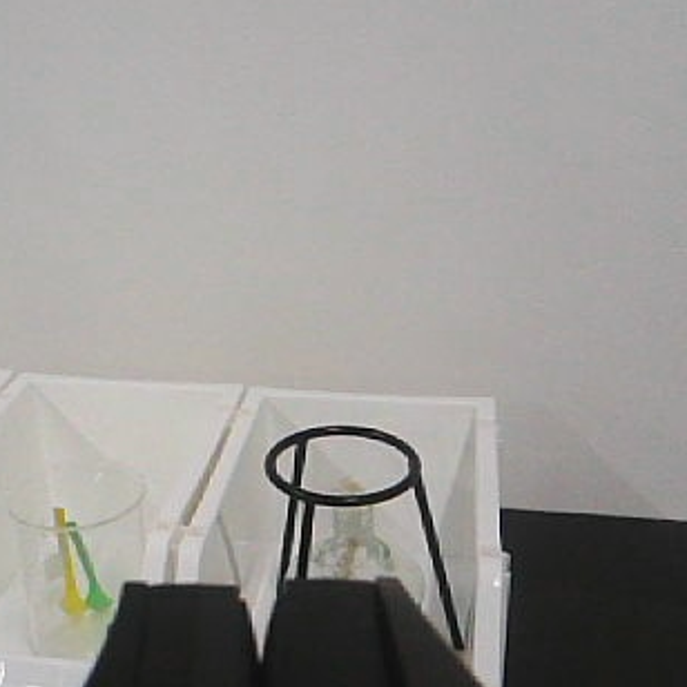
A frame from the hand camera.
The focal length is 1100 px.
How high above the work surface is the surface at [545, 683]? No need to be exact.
0 in
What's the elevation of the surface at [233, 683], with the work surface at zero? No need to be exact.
13 in
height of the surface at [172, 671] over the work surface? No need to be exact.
13 in
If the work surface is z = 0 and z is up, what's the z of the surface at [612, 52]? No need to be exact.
12 in
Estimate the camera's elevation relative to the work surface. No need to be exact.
16 in
